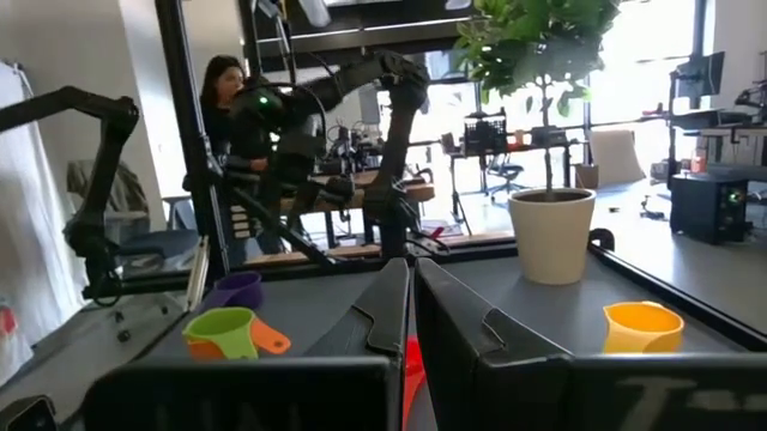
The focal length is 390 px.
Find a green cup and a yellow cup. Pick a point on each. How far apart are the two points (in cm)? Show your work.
Green cup: at (217, 333), depth ≈ 48.7 cm
Yellow cup: at (645, 327), depth ≈ 42.1 cm
Offset across the image ≈ 49.4 cm
Depth offset = 48.7 - 42.1 = 6.6 cm
Distance = sqrt(offset across the image^2 + depth offset^2) = sqrt(49.4^2 + 6.6^2) = 49.8 cm
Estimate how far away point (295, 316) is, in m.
0.635
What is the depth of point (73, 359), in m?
2.635
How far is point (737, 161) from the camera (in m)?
3.291
